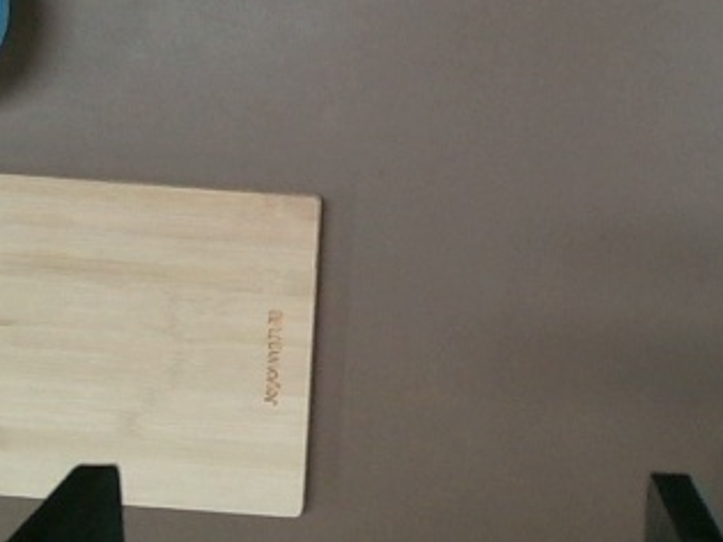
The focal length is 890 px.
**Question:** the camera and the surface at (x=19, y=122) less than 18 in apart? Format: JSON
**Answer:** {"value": false}

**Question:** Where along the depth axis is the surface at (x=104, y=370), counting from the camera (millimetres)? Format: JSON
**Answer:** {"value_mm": 672}

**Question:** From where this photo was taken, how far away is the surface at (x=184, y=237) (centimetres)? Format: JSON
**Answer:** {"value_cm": 64.7}

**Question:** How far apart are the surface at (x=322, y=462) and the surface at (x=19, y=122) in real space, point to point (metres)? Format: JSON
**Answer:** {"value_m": 0.331}

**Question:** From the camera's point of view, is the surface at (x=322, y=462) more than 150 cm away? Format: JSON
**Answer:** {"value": false}

